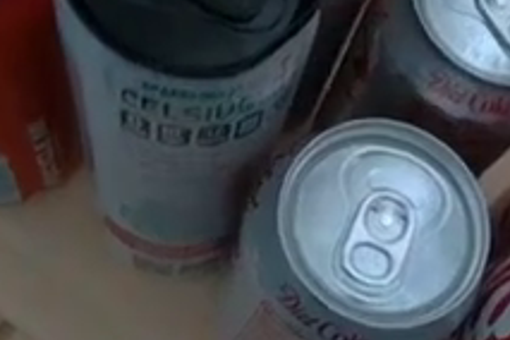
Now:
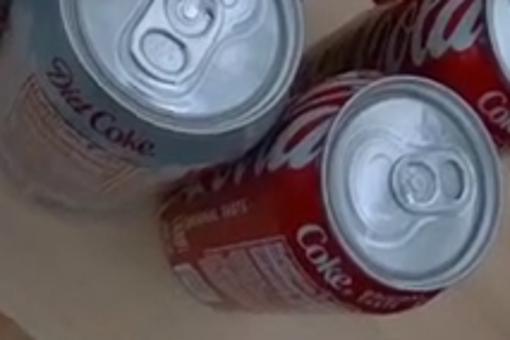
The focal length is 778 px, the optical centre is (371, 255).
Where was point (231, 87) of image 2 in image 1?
[432, 277]
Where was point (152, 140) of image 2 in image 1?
[371, 339]
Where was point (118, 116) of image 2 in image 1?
[341, 324]
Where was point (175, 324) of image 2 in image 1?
out of view
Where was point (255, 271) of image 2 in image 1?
out of view
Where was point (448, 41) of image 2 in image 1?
out of view
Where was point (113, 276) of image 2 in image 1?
out of view
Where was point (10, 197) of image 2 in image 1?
out of view
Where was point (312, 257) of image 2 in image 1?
out of view
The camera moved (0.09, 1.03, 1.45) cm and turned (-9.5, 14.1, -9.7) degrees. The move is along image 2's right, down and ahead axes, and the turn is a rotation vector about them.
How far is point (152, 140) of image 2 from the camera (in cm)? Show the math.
Match in image 1: (371, 339)
Lens distortion: small
Corrected for the turn = (371, 339) rotated by (9.5, -14.1, 9.7) degrees = (173, 192)
Parallax in y = 192 - 140 = 52 px
Pixels from centre = 192 - 255 = -63 px
Depth = (focal length * move down - pixels from centre * move ahead) / parallax = (778 * 1.03 - (-63) * 1.45) / 52 = (801.34 - (-91.35)) / 52 = 892.69 / 52 = 17.2 cm
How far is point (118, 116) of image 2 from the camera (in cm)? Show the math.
Match in image 1: (341, 324)
Lens distortion: small
Corrected for the turn = (341, 324) rotated by (9.5, -14.1, 9.7) degrees = (143, 172)
Parallax in y = 172 - 116 = 56 px
Pixels from centre = 172 - 255 = -83 px
Depth = (focal length * move down - pixels from centre * move ahead) / parallax = (778 * 1.03 - (-83) * 1.45) / 56 = (801.34 - (-120.35)) / 56 = 921.69 / 56 = 16.5 cm
